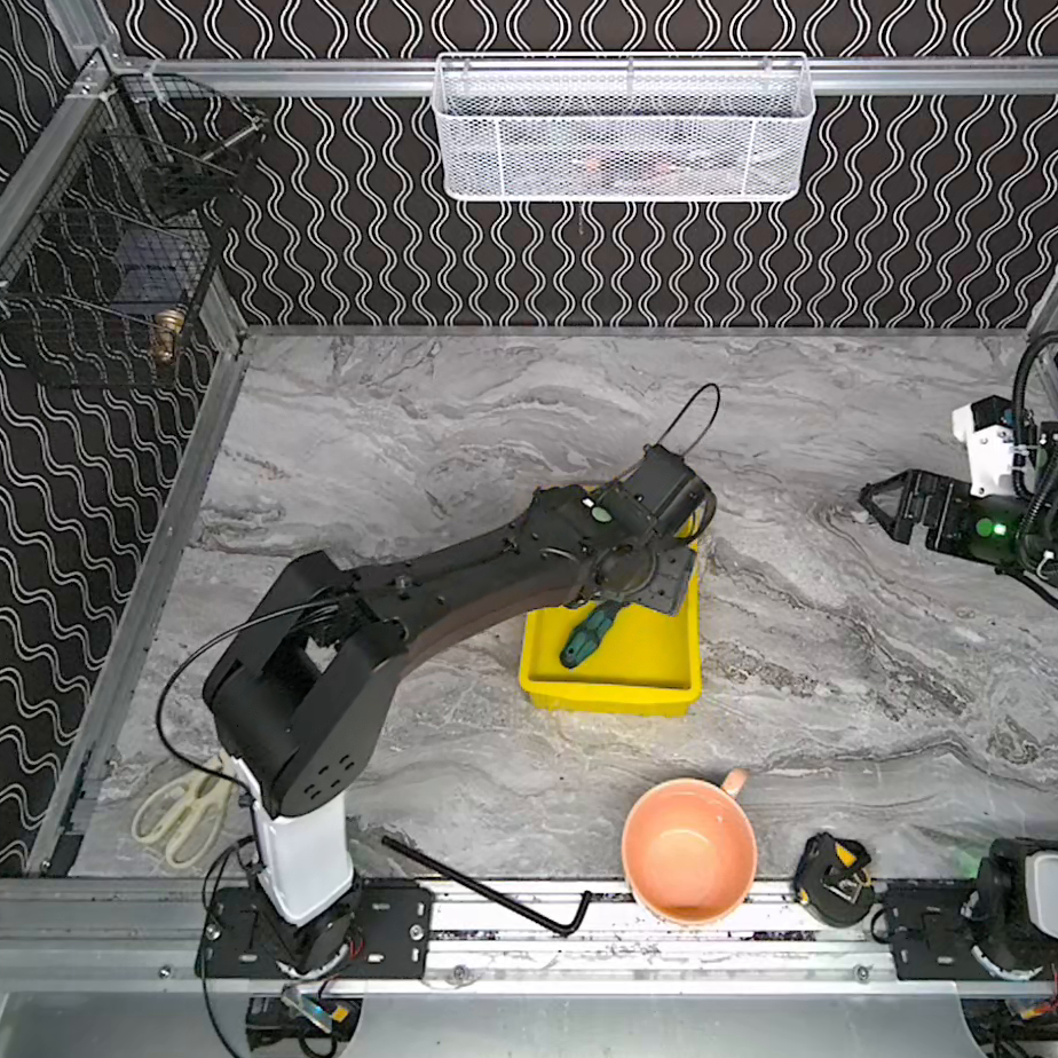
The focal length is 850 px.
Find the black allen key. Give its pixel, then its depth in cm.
(567, 929), 76.3 cm
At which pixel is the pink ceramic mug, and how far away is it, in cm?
(688, 846), 80.2 cm
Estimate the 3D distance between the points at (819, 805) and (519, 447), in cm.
53.8
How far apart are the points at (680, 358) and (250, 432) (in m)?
0.589
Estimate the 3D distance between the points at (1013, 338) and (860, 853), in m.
0.774
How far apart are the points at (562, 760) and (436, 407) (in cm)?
49.3
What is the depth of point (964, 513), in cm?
74.0
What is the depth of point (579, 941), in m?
0.767
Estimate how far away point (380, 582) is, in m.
0.514
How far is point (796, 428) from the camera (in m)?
1.125
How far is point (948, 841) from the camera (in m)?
0.811
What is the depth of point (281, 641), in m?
0.489
